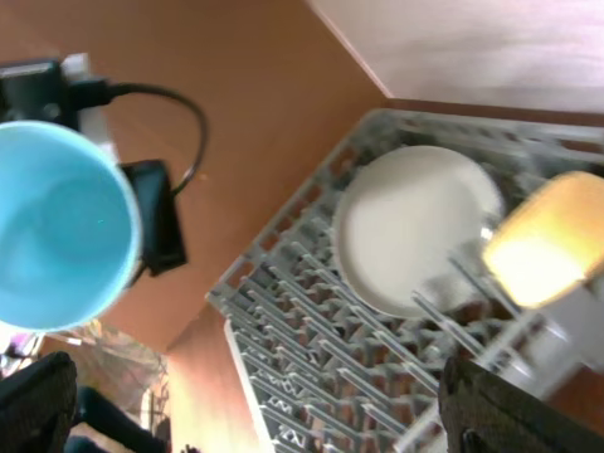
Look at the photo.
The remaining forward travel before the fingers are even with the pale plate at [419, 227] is 0.34 m.
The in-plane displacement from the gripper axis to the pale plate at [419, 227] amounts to 0.18 m to the right and 0.12 m down.
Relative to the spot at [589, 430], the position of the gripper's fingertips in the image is higher.
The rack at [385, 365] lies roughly 0.43 m from the fingertips.
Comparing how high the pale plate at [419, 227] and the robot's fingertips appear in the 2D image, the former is higher.
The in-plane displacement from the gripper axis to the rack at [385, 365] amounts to 0.15 m to the right and 0.28 m down.
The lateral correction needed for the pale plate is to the right.
